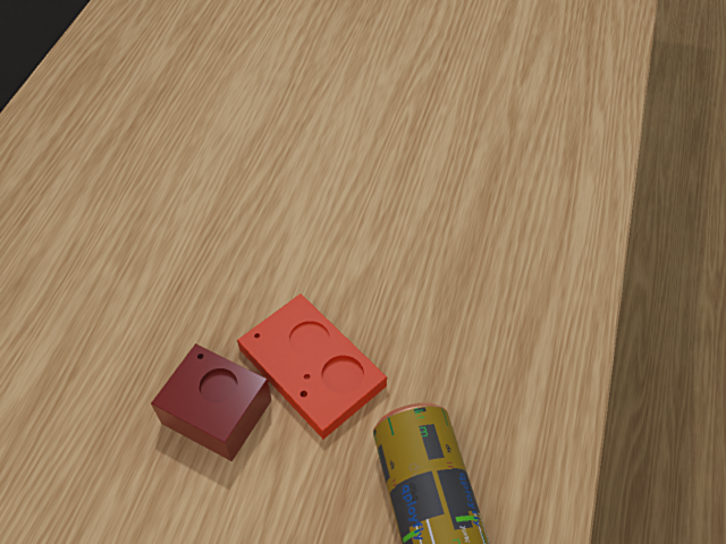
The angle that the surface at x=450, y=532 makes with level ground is 2°.
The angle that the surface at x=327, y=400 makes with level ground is 0°.
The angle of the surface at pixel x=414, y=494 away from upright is 59°.
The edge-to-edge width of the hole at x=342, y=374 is 3.1 centimeters.
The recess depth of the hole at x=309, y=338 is 0.3 centimeters.
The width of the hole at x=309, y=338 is 3.0 centimeters.
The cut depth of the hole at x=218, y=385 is 0.5 centimeters.
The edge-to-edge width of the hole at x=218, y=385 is 2.7 centimeters.
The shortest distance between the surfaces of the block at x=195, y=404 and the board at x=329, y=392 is 0.8 centimeters.
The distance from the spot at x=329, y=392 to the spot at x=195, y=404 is 9.4 centimeters.
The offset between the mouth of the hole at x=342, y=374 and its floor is 0.5 centimeters.
